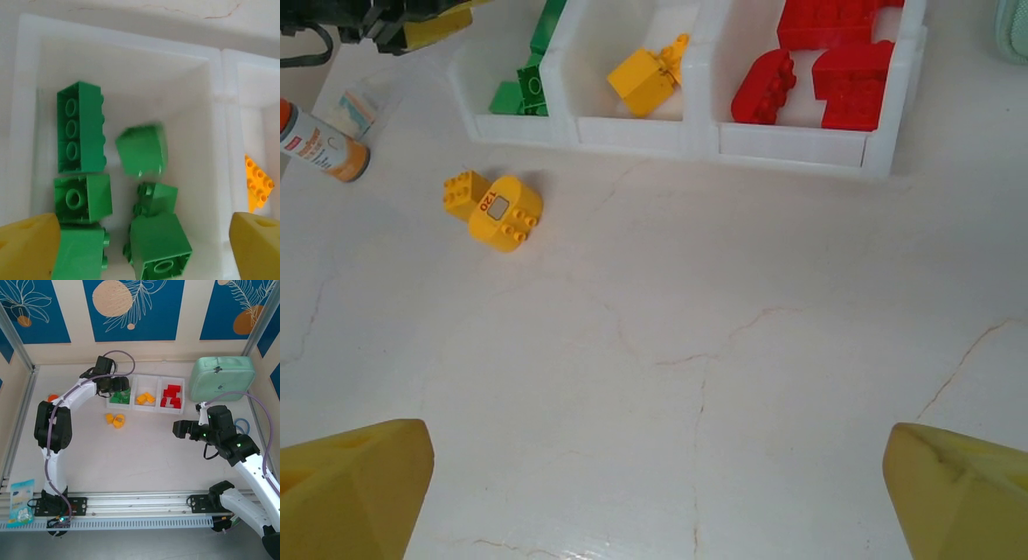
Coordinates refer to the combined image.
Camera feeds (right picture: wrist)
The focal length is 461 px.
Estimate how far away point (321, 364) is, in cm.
47.3
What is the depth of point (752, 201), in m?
0.33
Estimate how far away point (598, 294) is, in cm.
35.6
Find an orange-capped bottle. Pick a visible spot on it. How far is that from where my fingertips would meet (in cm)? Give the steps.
Where the fingertips would meet: pixel (658, 443), depth ~ 9.4 cm
Orange-capped bottle: pixel (321, 146), depth ~ 50.3 cm
Forward = object depth - fingertip depth = 50.3 - 9.4 = 40.9 cm
Right of the fingertips ~ -36.7 cm
Down from the fingertips ~ -18.2 cm
Total distance = sqrt(forward**2 + right**2 + down**2) = sqrt(40.9**2 + (-36.7)**2 + (-18.2)**2) = 57.9 cm
